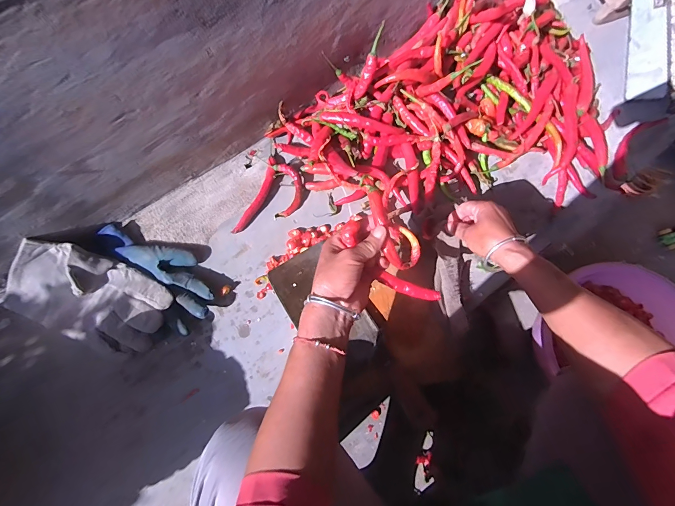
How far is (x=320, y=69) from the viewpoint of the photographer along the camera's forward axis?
55.8cm

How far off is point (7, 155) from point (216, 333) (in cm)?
32.7

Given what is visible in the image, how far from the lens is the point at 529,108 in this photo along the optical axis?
61.3 centimetres

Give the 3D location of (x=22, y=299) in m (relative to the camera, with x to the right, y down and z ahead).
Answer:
(-0.474, 0.070, 0.496)

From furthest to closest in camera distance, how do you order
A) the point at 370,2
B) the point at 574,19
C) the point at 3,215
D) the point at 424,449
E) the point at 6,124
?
the point at 574,19, the point at 424,449, the point at 370,2, the point at 3,215, the point at 6,124

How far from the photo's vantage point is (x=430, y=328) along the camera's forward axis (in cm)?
50.5

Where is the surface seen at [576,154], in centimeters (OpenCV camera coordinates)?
(42.4, -17.6, 59.9)

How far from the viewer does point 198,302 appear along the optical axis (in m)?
0.493

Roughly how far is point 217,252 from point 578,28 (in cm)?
94.8

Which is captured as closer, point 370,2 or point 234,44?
point 234,44

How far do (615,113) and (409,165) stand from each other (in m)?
0.449

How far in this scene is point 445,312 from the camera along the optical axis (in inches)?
19.96

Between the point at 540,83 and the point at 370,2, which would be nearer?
the point at 370,2

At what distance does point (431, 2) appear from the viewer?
2.007ft

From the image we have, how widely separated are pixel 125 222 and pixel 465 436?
807 mm

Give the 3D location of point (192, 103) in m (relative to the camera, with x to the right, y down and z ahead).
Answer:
(-0.201, -0.207, 0.458)

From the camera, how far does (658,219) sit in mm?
887

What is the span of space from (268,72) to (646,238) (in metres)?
1.014

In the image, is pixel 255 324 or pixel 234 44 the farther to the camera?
pixel 255 324

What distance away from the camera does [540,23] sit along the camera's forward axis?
605 mm

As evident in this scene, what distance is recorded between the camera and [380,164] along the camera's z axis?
577 mm

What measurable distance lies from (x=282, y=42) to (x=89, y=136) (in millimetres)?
286

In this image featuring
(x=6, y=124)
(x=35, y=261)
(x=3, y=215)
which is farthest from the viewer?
(x=35, y=261)
